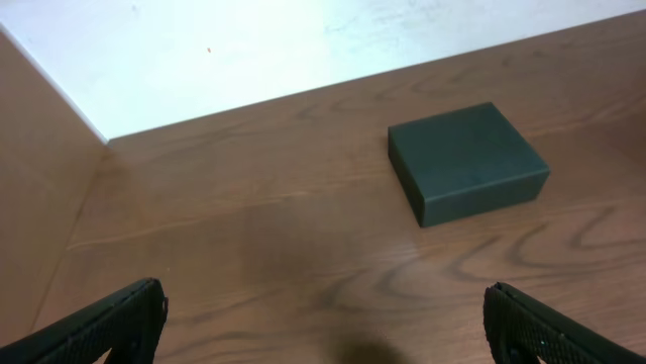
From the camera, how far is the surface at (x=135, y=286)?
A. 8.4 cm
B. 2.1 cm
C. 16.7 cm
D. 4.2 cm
A.
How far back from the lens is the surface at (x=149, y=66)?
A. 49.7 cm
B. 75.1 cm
B.
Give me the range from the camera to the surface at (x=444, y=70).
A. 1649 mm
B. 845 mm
B.
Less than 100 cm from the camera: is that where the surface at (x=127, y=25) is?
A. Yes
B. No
A.
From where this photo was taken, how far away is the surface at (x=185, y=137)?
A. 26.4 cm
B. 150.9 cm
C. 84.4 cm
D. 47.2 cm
C.
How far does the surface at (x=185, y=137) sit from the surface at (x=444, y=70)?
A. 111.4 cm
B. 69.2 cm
B.
